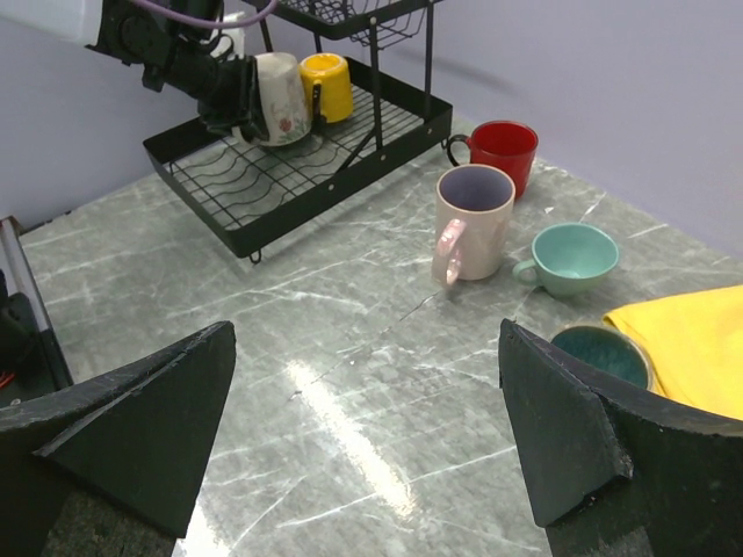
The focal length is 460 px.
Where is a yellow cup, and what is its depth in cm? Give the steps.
Location: (327, 85)
Opposite edges: (321, 54), (334, 123)
Apparent size = sqrt((334 - 321)**2 + (123 - 54)**2) = 70 px
Physical size ~ 11.1 cm
Depth = focal length * physical size / apparent size = 460 * 11.1 / 70 = 72.9 cm
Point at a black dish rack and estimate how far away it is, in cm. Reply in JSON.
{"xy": [350, 185], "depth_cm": 65.0}
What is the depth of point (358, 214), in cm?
66.5
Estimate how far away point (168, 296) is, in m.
0.587
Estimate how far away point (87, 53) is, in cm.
65.4
